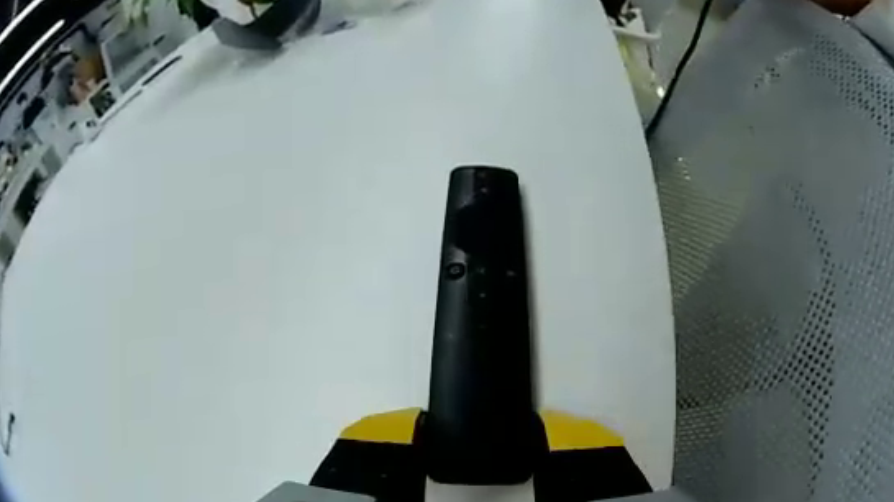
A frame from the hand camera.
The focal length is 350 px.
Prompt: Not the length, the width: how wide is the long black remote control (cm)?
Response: 3.5

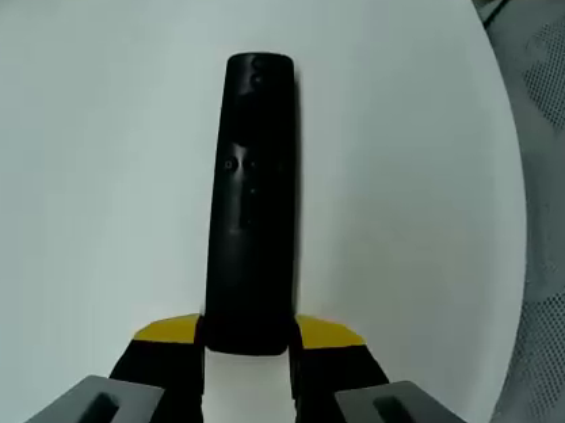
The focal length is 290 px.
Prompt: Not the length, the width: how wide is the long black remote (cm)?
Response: 3.6

